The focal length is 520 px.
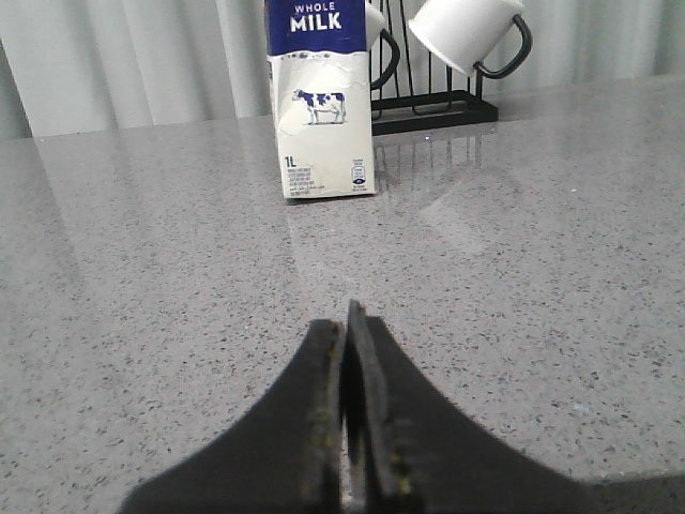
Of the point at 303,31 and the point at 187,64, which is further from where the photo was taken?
the point at 187,64

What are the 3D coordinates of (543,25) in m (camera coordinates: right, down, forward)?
(0.280, -0.291, 0.741)

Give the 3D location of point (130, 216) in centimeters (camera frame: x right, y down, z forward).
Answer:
(-17.9, -1.4, 44.1)

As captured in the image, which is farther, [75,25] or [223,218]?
[75,25]

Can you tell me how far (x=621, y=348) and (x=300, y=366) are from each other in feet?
0.618

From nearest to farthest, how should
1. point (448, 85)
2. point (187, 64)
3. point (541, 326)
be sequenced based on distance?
point (541, 326)
point (448, 85)
point (187, 64)

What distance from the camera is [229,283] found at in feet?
1.046

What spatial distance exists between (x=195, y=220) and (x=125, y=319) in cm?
13.8

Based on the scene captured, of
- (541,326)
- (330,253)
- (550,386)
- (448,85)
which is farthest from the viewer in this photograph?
(448,85)

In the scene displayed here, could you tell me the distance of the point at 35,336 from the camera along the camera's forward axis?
0.944ft

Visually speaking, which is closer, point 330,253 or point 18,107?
point 330,253

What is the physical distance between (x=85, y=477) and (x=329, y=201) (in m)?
0.270

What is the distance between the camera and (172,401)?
229 mm

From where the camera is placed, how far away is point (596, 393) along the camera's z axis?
0.681 feet

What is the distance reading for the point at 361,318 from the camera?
11.8cm

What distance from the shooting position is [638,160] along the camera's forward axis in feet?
1.435

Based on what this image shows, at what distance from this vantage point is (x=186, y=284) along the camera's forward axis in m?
0.324

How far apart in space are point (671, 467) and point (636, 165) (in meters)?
0.313

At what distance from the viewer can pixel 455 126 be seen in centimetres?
59.7

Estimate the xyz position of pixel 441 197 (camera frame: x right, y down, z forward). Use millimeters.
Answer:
(77, -28, 410)

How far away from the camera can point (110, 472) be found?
19.7 cm

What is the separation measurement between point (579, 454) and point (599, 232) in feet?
0.599

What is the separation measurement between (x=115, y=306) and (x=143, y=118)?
1.738ft
